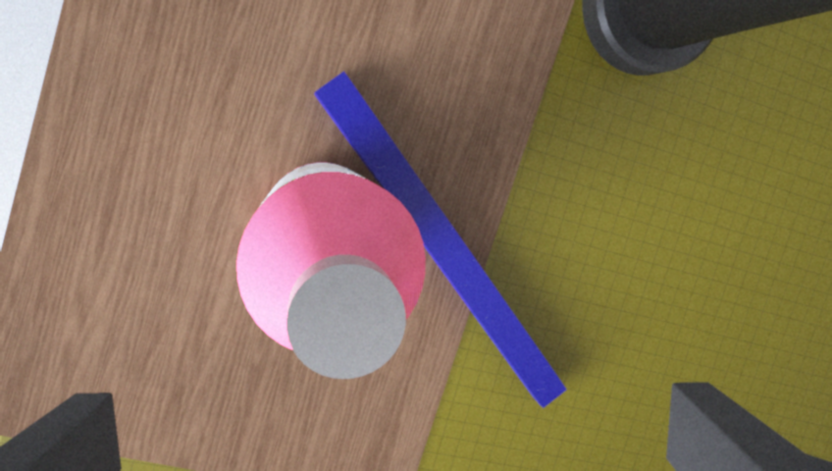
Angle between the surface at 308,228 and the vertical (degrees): 26
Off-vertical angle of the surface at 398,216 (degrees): 26
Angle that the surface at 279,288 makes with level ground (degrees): 64
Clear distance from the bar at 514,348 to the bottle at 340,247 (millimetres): 7
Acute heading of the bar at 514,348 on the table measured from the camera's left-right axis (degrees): 55
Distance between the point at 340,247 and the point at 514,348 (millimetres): 234
